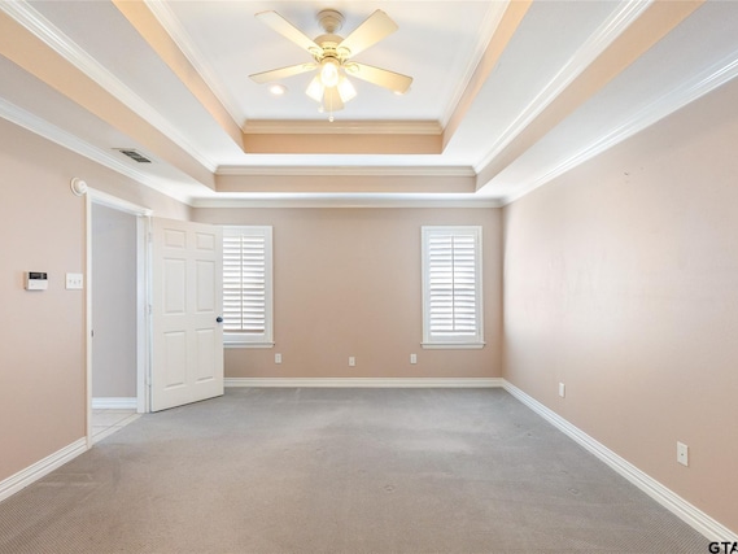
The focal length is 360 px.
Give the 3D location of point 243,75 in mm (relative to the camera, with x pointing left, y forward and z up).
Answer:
(991, 2784, 1578)

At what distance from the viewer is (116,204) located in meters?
3.33

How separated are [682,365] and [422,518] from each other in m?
1.79

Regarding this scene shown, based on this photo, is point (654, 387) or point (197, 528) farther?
point (654, 387)

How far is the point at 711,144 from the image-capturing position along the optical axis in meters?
2.00

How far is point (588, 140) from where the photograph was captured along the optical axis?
113 inches

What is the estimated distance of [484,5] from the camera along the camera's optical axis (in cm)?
211

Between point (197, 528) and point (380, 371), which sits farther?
point (380, 371)

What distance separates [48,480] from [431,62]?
407 cm

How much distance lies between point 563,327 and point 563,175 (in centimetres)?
143

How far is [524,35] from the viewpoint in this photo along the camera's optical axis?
1999 millimetres

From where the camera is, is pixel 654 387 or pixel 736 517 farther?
pixel 654 387

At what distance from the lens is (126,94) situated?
2.50 meters

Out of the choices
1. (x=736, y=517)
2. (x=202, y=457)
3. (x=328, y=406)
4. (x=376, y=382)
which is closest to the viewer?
(x=736, y=517)

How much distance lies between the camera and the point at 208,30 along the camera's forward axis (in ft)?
7.42

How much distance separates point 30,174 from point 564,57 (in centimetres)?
361

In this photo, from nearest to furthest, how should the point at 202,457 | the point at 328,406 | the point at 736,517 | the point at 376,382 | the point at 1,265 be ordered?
the point at 736,517
the point at 1,265
the point at 202,457
the point at 328,406
the point at 376,382

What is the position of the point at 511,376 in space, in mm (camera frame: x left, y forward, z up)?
(-1819, 4651, -1278)

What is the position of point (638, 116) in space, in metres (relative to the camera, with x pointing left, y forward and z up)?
(-1.78, 2.42, 1.06)

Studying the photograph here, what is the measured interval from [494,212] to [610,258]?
2.28 metres

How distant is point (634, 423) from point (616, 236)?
1.34 metres

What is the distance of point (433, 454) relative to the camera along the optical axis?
294 centimetres

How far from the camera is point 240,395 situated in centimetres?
446
